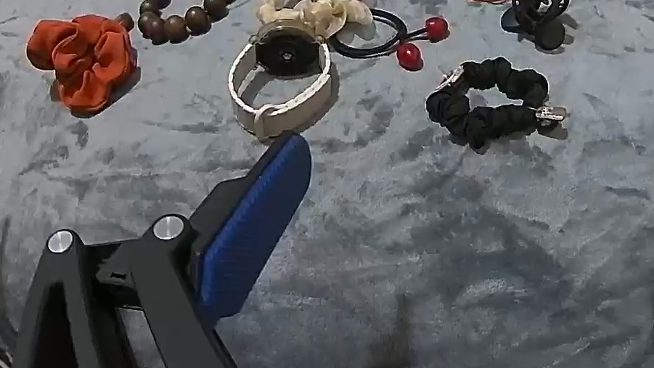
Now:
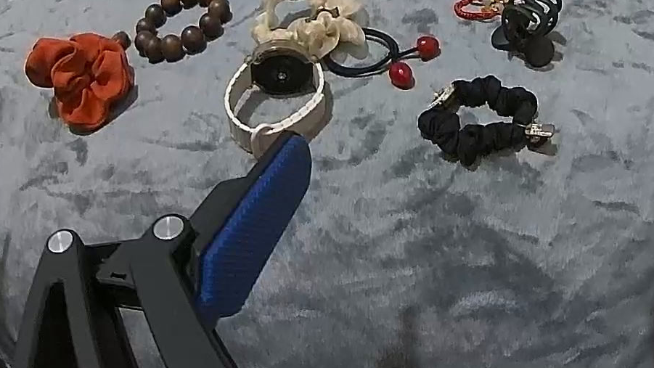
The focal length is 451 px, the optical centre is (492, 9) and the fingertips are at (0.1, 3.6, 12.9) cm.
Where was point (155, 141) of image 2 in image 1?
[157, 124]
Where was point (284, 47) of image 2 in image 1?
[290, 27]
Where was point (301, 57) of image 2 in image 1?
[307, 38]
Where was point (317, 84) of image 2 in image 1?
[323, 65]
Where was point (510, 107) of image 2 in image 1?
[520, 89]
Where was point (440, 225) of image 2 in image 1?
[448, 210]
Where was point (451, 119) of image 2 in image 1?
[461, 101]
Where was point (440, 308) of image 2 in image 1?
[447, 297]
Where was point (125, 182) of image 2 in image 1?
[126, 166]
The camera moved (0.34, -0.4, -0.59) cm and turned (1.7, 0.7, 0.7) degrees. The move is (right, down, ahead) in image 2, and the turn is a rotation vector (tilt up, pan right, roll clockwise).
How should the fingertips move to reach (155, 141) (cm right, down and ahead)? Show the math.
Same point in image 1: (157, 124)
Lens distortion: too large to triangulate
Depth by eye ≈ 21.6 cm
Right of the camera ≈ -21.2 cm
Down from the camera ≈ 8.4 cm
From the fingertips = (right, down, depth) - fingertips = (-21.2, 8.4, 21.6) - (0.1, 3.6, 12.9) = (-21.3, 4.8, 8.7) cm
Between the fingers? no
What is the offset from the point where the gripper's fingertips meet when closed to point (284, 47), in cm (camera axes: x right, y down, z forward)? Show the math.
Same point in image 1: (290, 27)
Lens distortion: too large to triangulate
Depth by eye ≈ 26.5 cm
Right of the camera ≈ -13.2 cm
Down from the camera ≈ 2.4 cm
From the fingertips = (right, down, depth) - fingertips = (-13.2, 2.4, 26.5) - (0.1, 3.6, 12.9) = (-13.3, -1.2, 13.6) cm
Between the fingers? no
